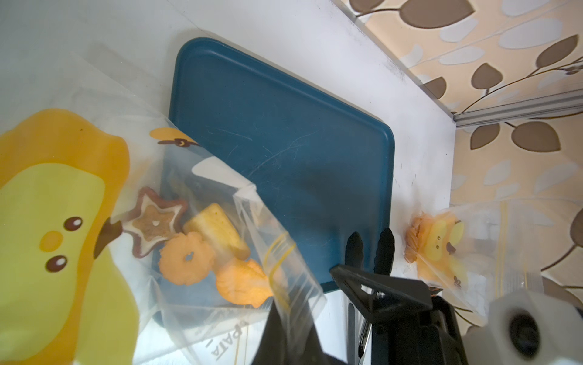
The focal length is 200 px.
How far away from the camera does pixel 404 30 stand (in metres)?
0.381

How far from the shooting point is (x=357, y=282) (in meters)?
0.196

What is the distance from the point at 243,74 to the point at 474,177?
2.361 feet

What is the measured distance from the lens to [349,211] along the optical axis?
13.17 inches

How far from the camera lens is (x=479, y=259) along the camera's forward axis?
0.335m

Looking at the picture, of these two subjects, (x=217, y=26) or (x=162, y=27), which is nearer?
(x=162, y=27)

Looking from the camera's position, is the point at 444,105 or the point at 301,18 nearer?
the point at 301,18

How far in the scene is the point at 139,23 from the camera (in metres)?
0.178

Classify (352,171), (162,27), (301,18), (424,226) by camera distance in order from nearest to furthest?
(162,27) → (301,18) → (352,171) → (424,226)

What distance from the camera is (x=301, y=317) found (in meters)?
0.074

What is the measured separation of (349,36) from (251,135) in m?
0.248

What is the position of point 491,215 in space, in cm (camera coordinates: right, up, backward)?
(32.4, -5.1, -32.6)

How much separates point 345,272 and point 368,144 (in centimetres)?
23.7

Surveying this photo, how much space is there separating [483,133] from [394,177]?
0.427 m

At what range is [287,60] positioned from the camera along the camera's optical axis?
0.874ft

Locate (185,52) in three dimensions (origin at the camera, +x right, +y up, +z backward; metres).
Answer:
(-0.099, 0.114, -0.192)

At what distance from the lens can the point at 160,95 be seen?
18.8cm
